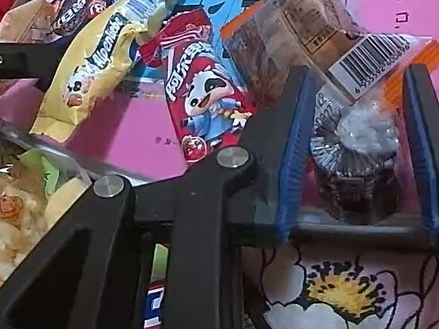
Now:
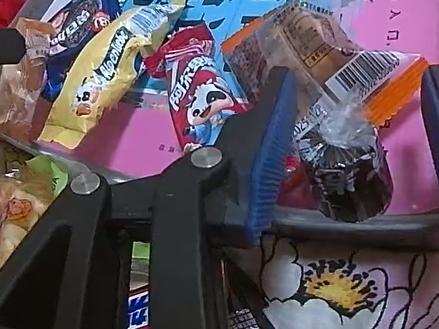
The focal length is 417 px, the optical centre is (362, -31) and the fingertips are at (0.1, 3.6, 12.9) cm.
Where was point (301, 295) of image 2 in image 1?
[303, 299]
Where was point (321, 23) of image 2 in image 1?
[324, 4]
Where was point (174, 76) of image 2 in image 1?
[170, 64]
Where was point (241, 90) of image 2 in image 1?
[240, 78]
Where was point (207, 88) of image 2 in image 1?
[205, 75]
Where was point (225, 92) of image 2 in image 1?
[225, 79]
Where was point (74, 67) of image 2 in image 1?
[67, 55]
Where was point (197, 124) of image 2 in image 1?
[196, 114]
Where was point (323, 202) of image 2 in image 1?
[334, 205]
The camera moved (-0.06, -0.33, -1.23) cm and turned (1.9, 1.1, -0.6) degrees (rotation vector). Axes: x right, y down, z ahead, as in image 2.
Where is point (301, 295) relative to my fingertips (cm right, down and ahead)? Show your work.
Match in image 1: (303, 299)
Lens distortion: large, but it mostly cancels out here
With the camera's turn undone = (303, 299) rotated by (-1.9, -1.1, 0.6) degrees = (289, 322)
Shift in y = 322 - 295 = 27 px
Pixels from centre = 322 - (-31) = 353 px
Depth = (focal length × move down - pixels from centre × move ahead) / shift = (417 × (-0.33) - 353 × (-1.23)) / 27 = (-137.61 - (-434.19)) / 27 = 296.58 / 27 = 11.0 cm
Right of the camera ≈ -2.1 cm
Down from the camera ≈ 11.2 cm
Offset = (right, down, depth) - fingertips = (-2.1, 11.2, 11.0) - (0.1, 3.6, 12.9) = (-2.2, 7.6, -1.9) cm
Between the fingers? no
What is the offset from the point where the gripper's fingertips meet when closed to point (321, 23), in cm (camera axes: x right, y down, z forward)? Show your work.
Match in image 1: (324, 4)
Lens distortion: small
With the camera's turn undone = (324, 4) rotated by (-1.9, -1.1, 0.6) degrees = (315, 18)
Shift in x = 315 - 321 = -6 px, too small to triangulate
Depth ≈ 16.1 cm
Right of the camera = (x - centre x) × depth / focal length = (321 - 362) × 16.1 / 417 = -1.6 cm
Down from the camera = (y - centre y) × depth / focal length = (23 - (-31)) × 16.1 / 417 = 2.1 cm
Offset = (right, down, depth) - fingertips = (-1.6, 2.1, 16.1) - (0.1, 3.6, 12.9) = (-1.7, -1.5, 3.2) cm
Between the fingers? no
